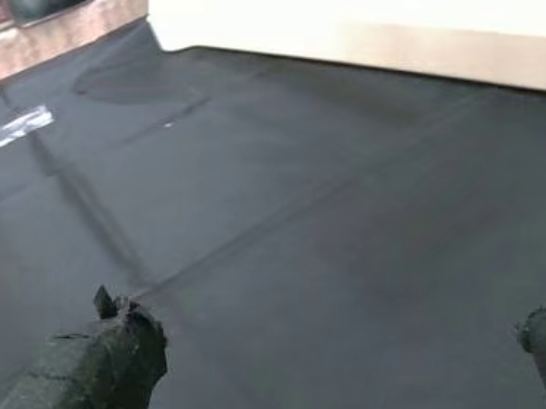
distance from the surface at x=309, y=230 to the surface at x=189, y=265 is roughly 0.06 metres
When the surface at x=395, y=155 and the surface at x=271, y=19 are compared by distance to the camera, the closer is the surface at x=395, y=155.
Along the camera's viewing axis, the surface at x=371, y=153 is 0.35 metres out.
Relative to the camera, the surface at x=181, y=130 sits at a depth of 0.45 metres.
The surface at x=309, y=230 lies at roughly 0.30 metres from the camera.
